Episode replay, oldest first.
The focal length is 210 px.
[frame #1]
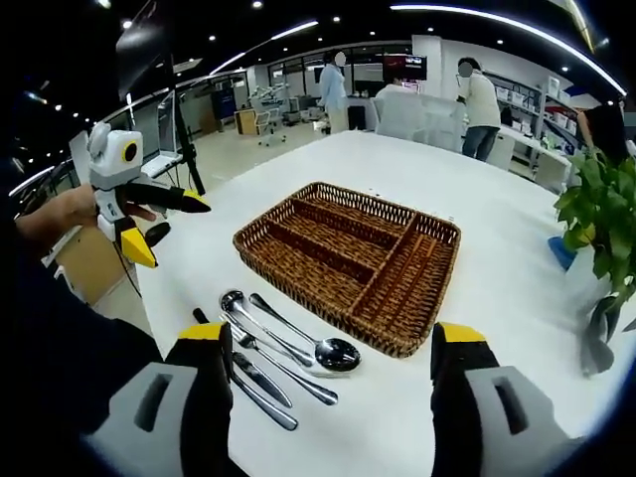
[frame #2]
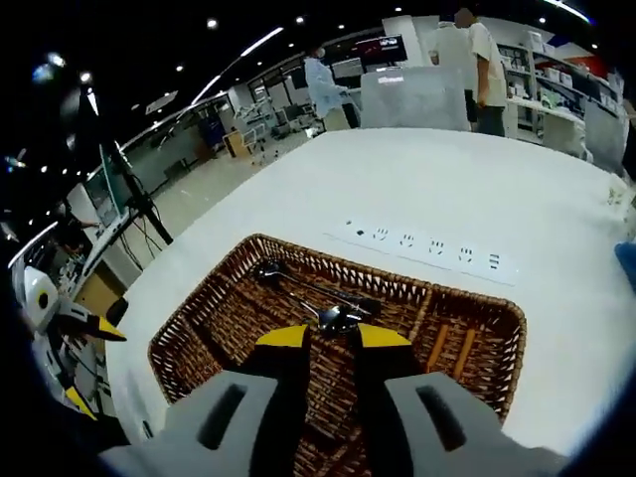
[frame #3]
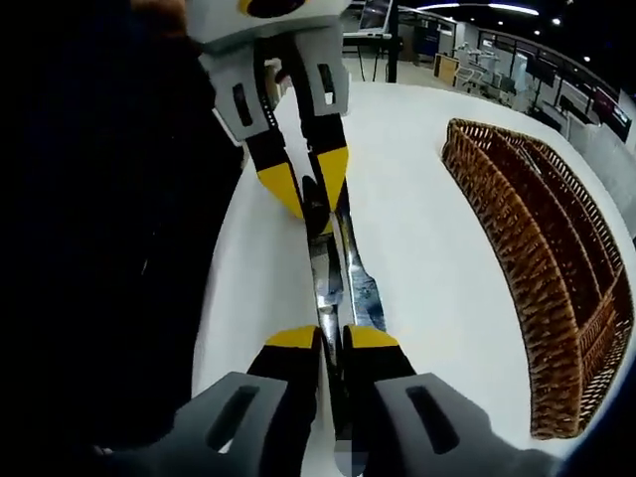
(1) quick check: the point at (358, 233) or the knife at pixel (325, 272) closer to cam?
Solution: The knife at pixel (325, 272) is closer to the camera.
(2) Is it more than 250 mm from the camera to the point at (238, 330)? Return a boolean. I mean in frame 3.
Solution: false
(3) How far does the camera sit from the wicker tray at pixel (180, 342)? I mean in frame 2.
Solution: Roughly 211 mm from the viewpoint.
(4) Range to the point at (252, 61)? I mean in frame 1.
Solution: Its depth is about 4505 mm.
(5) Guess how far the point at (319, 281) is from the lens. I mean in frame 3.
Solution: That's 142 mm.
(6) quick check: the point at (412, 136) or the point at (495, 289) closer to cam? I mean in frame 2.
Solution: Going with the point at (495, 289).
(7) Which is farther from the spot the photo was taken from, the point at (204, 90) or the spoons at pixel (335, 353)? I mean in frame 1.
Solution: Probably the point at (204, 90).
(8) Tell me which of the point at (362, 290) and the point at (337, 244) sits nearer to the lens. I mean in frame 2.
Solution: Closer: the point at (362, 290)
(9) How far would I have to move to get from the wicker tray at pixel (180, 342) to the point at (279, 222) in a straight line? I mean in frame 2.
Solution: My estimate is 284 mm.
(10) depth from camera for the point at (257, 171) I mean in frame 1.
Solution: 725 mm or so.
